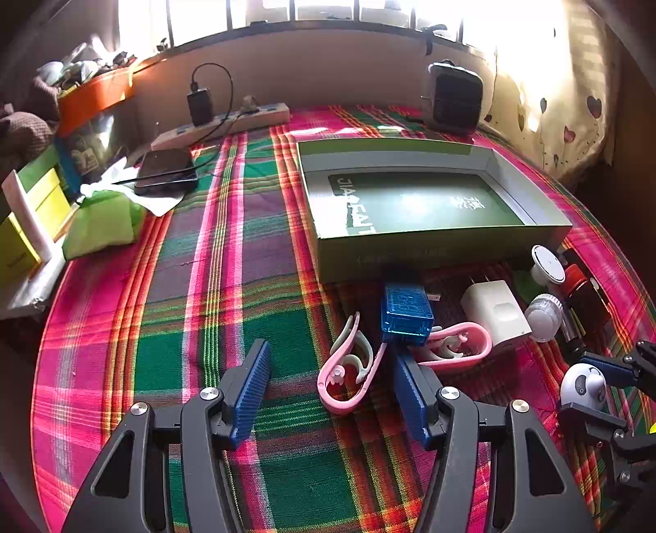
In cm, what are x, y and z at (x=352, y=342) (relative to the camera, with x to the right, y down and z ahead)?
(1.2, 3.0, 11.5)

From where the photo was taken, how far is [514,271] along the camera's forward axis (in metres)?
0.158

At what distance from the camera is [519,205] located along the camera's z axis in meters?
0.217

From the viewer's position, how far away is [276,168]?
0.821ft

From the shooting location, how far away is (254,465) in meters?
0.089

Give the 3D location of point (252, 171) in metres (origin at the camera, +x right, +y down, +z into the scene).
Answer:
(-0.080, -0.115, 0.247)

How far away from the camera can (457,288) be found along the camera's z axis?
0.150 meters

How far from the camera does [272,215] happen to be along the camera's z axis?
0.197m

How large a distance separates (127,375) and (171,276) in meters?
0.079

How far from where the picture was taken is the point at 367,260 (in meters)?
0.140

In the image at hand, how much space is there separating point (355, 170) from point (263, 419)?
0.231 meters

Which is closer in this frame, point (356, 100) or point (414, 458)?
point (414, 458)

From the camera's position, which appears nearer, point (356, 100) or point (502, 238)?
point (502, 238)

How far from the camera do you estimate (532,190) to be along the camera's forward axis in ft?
0.632

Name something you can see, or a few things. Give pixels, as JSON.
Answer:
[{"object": "pink clip", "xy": [349, 373]}]

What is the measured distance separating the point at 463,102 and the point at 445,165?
0.714ft

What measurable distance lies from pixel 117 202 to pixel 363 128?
0.347 m

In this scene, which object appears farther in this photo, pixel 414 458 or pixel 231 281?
pixel 231 281
